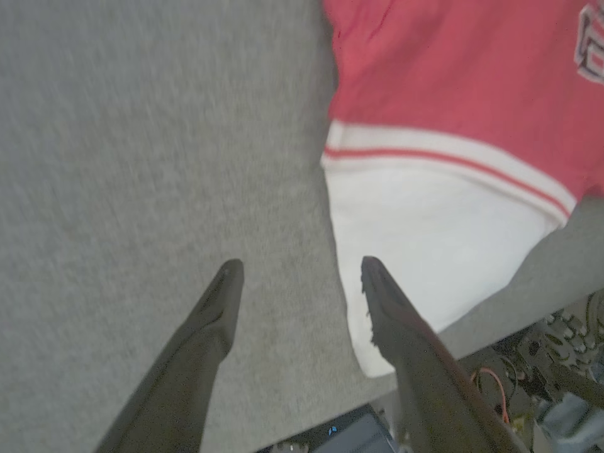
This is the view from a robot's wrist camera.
Question: How far into the scene is point (x=441, y=308), counting from the camera?
Options: 24.4 centimetres | 54.7 centimetres | 16.3 centimetres | 36.5 centimetres
Answer: 16.3 centimetres

Question: What's the distance to point (x=254, y=241) from the camera position?
Options: 8.6 centimetres | 13.2 centimetres | 20.2 centimetres | 5.6 centimetres
Answer: 13.2 centimetres

Question: What is the depth value of point (x=165, y=41)?
Options: 4.0 centimetres | 6.7 centimetres | 11.5 centimetres
Answer: 11.5 centimetres

Question: What's the distance from my viewpoint to point (x=369, y=146)?
Options: 25.5 centimetres | 13.4 centimetres
Answer: 13.4 centimetres

Question: Could you figure out which of point (x=331, y=268) and point (x=125, y=293) is farther away?
Options: point (x=125, y=293) | point (x=331, y=268)
Answer: point (x=331, y=268)

Question: Could you estimate how far point (x=84, y=77) is from the camera?
Options: 10.9 centimetres | 19.3 centimetres
Answer: 10.9 centimetres

